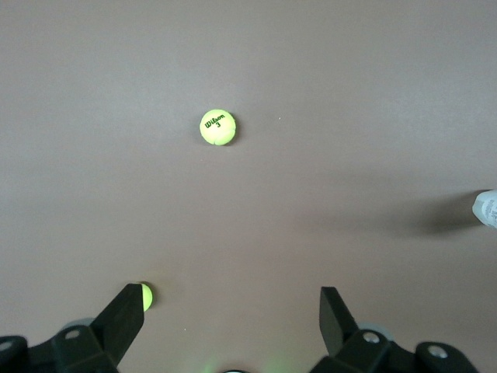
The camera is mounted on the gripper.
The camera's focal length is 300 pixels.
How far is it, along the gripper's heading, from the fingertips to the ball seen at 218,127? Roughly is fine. 41 cm
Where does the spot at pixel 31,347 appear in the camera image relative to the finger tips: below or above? below
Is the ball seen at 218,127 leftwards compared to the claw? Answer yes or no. yes
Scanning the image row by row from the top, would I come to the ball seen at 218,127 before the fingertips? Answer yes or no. yes
